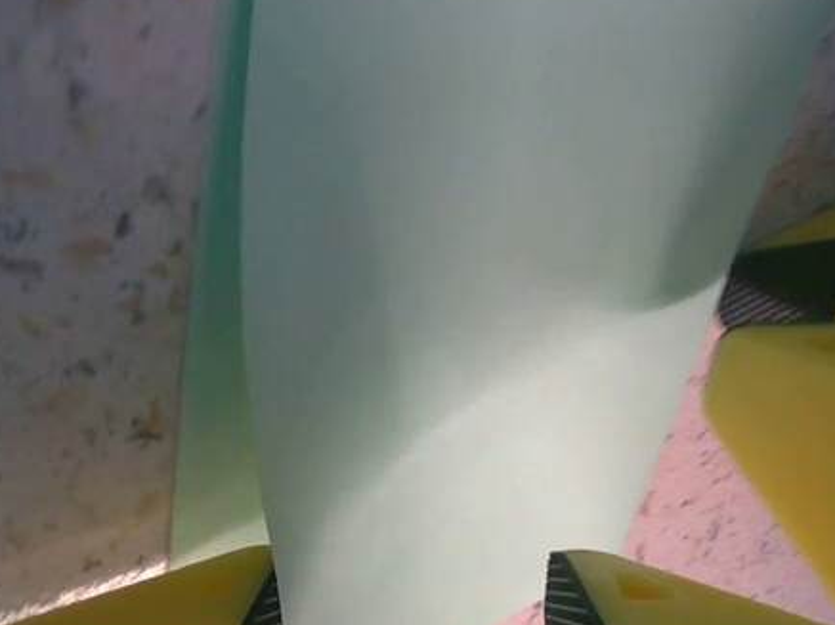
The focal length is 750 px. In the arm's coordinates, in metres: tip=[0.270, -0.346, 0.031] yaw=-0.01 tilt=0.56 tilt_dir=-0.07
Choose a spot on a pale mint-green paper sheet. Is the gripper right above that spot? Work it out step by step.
Pale mint-green paper sheet: pixel (532, 62)
Going straight down, the gripper lands at: (350, 485)
Offset right in the image ≈ 0.028 m
Offset up in the image ≈ 0.056 m
Image right, in the arm's axes = (cos(yaw), sin(yaw)) = (cos(-0.01), sin(-0.01)) = (1.000, -0.010)
Image up, in the arm's axes = (-sin(yaw), cos(yaw)) = (0.010, 1.000)
Move = offset right * image right + offset up * image up = 0.028 * (1.000, -0.010) + 0.056 * (0.010, 1.000) = (0.029, 0.056) m
Target = tip + move = (0.270, -0.346) + (0.029, 0.056) = (0.299, -0.290) m
Distance to move = sqrt(0.029^2 + 0.056^2) = 0.063 m
Lined up (within 0.02 m)? 0.063 >= 0.02, so no
